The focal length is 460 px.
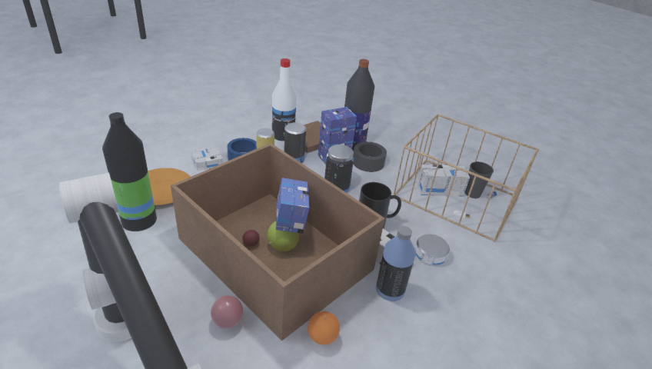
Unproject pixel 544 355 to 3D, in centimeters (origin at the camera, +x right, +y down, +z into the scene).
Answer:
(46.6, 36.5, 97.2)

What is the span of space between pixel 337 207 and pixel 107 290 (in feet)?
1.748

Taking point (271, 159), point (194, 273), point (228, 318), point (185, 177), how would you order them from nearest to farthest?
1. point (228, 318)
2. point (194, 273)
3. point (271, 159)
4. point (185, 177)

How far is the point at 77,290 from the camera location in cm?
100.7

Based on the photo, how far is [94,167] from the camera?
136.3cm

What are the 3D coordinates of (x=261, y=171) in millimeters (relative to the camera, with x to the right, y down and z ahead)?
(-178, -37, 1250)

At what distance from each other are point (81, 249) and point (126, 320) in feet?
1.381

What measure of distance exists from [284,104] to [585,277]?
0.960 metres

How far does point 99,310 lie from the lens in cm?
93.2

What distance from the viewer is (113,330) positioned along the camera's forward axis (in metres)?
0.897

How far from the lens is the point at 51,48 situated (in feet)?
6.653

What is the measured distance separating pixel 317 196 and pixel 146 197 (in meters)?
0.425

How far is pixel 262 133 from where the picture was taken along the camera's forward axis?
4.402ft

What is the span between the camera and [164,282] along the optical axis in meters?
1.045

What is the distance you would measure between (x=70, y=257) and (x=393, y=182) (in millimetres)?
905

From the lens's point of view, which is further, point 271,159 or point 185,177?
point 185,177

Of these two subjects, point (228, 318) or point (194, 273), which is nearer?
point (228, 318)

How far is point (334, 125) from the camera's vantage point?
1386mm

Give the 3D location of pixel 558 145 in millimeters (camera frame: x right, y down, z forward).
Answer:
(866, -145, 1698)

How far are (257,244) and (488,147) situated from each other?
3.116 feet

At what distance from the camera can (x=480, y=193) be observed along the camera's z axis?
1385 mm

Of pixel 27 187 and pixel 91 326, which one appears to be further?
pixel 27 187

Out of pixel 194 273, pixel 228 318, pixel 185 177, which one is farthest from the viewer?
pixel 185 177
